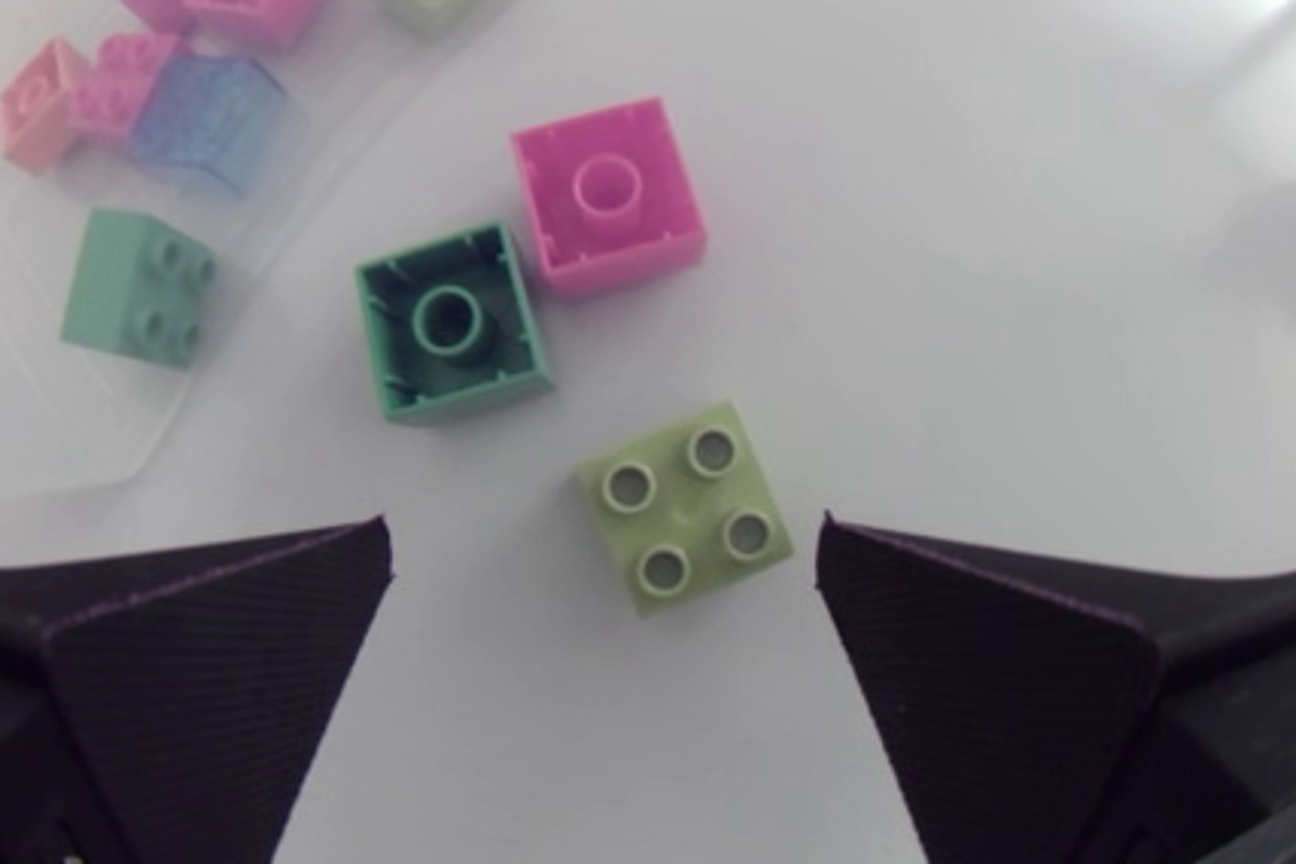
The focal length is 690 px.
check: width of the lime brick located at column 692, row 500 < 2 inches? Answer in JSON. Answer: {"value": true}
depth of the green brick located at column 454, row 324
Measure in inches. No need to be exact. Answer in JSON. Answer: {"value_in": 5}
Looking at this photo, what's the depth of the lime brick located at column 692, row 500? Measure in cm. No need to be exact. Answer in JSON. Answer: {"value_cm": 12}
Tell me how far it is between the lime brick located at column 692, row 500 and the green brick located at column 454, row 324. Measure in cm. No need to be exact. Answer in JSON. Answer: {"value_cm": 6}
